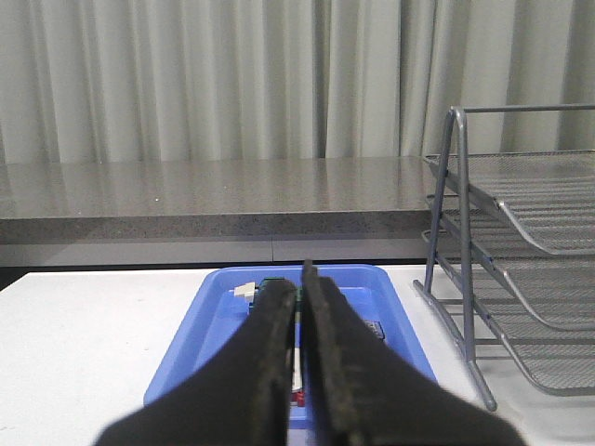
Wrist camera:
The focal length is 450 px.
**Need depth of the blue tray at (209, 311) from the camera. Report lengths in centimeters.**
59.0 centimeters

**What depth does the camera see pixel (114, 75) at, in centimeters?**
125.7 centimeters

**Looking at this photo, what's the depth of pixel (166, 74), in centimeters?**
124.4 centimeters

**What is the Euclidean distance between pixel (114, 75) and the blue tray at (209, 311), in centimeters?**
91.3 centimeters

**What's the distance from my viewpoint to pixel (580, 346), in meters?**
0.493 meters

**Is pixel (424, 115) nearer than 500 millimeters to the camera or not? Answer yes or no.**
no

